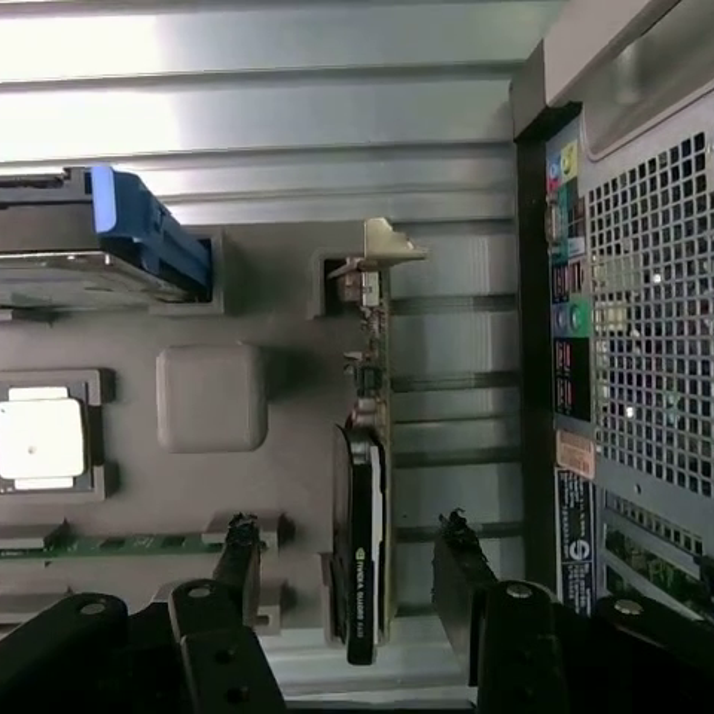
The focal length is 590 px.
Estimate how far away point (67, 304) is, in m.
0.264
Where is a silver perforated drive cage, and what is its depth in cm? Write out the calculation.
Pixel: (661, 226)
Edges: (661, 151), (666, 483)
Size in pixels = √((666 − 661)² + (483 − 151)²) = 332 px
Actual size ≈ 11.1 cm
Depth = focal length × actual size ÷ size in pixels = 590 × 11.1 ÷ 332 = 19.7 cm
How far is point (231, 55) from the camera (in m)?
0.296
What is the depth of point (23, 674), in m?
0.078
